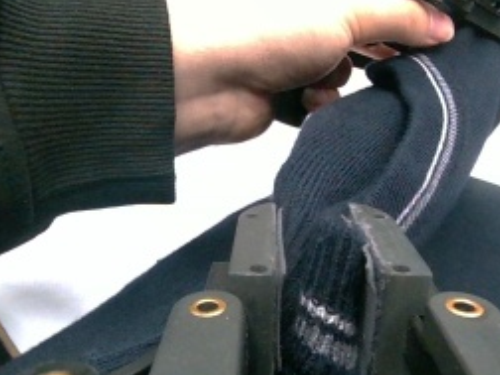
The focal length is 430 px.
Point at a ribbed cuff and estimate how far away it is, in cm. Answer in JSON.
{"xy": [84, 46], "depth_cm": 13.2}
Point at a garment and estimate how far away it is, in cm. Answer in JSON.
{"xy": [16, 116], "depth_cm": 12.6}
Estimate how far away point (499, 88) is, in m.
0.221
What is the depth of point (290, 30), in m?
0.171
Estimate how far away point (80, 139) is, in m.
0.141
